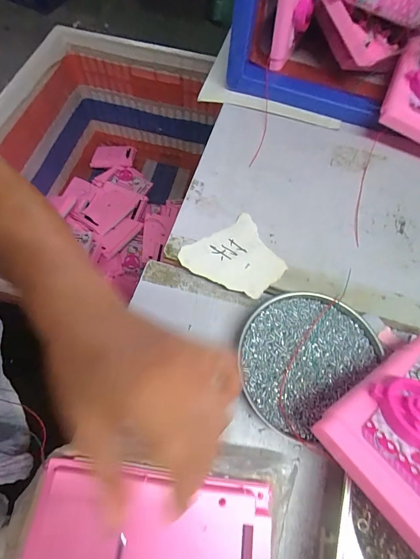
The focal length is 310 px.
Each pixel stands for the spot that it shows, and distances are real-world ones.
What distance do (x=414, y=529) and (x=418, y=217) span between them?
1.059 ft

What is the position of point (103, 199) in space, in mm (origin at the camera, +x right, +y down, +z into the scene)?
(-359, -268, 1039)

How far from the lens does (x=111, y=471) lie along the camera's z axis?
0.215 metres

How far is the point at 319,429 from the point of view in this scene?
0.223 meters

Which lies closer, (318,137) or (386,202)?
(386,202)

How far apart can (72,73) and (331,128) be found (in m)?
0.987

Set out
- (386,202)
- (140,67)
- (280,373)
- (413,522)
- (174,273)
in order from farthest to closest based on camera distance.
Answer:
(140,67) → (386,202) → (174,273) → (280,373) → (413,522)

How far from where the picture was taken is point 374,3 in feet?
1.224

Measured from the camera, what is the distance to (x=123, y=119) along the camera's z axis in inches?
45.45

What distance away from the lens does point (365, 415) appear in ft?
0.741

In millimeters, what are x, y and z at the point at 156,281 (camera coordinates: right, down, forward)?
(-59, 2, 338)

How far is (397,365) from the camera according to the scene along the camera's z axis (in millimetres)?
263

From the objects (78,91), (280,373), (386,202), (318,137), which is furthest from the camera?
(78,91)

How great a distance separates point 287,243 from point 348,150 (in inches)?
7.37

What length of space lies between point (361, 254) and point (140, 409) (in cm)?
29.9

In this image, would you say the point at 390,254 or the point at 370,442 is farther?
the point at 390,254

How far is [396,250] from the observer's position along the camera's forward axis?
0.357 metres

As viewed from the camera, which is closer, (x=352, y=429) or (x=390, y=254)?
(x=352, y=429)

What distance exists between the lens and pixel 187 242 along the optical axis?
34.2cm

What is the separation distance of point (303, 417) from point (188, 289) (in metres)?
0.167

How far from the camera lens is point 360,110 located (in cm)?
43.4

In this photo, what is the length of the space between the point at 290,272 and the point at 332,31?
0.356 metres

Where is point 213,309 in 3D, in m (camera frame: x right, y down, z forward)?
(0.003, 0.032, 0.329)
